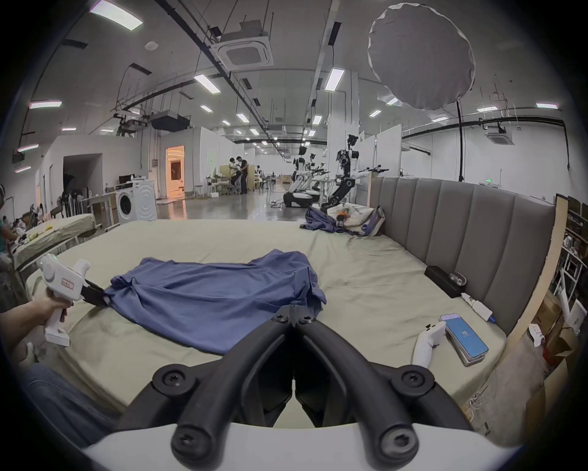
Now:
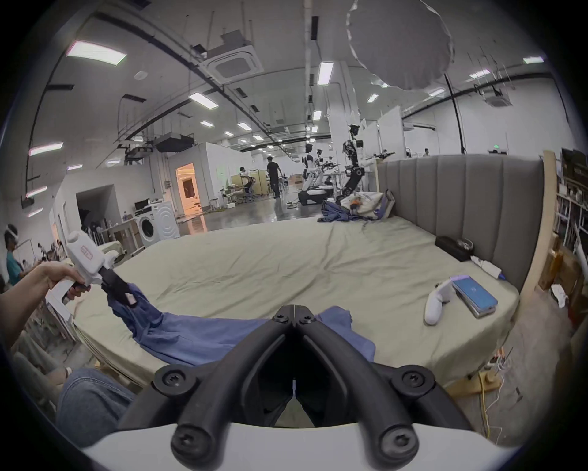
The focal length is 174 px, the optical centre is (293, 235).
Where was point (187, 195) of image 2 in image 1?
[173, 177]
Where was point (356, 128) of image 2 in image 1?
[355, 138]
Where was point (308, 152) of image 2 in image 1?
[301, 154]
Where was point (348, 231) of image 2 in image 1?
[332, 243]
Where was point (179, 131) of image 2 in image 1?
[177, 111]
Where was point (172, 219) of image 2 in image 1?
[152, 199]
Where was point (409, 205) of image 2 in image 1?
[400, 226]
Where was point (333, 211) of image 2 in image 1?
[317, 219]
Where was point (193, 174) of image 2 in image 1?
[182, 157]
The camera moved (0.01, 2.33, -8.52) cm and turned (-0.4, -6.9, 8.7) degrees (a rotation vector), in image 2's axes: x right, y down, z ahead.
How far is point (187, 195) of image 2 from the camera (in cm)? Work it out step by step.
Match in image 1: (173, 177)
Lens distortion: too large to triangulate
Depth by eye ≈ 665.6 cm
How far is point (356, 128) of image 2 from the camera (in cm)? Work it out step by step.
Match in image 1: (355, 138)
Lens distortion: too large to triangulate
Depth by eye ≈ 232.5 cm
